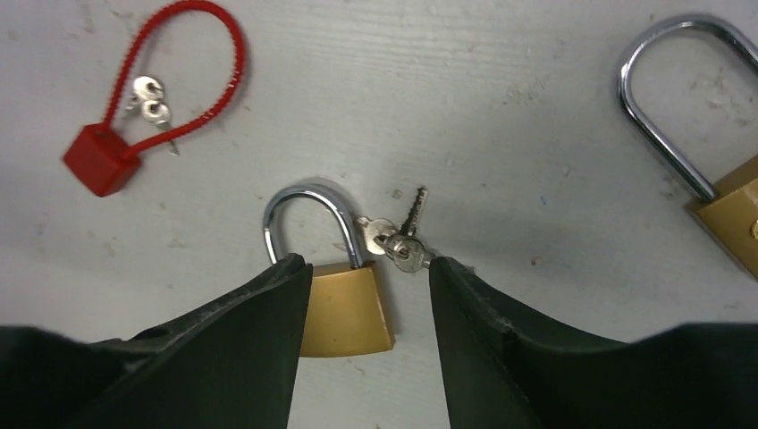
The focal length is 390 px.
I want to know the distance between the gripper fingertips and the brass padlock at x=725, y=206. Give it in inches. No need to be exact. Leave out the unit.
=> 6
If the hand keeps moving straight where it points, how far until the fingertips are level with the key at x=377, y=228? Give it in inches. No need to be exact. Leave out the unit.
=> 2
